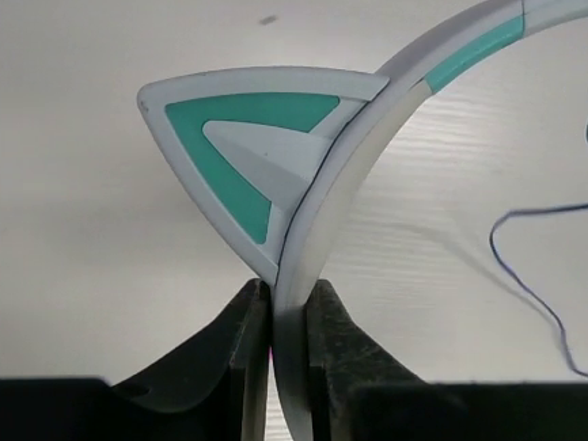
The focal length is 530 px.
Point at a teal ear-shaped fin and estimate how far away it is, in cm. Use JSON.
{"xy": [243, 135], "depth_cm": 11.2}
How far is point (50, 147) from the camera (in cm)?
27.8
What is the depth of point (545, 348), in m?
0.38
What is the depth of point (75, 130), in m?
0.28
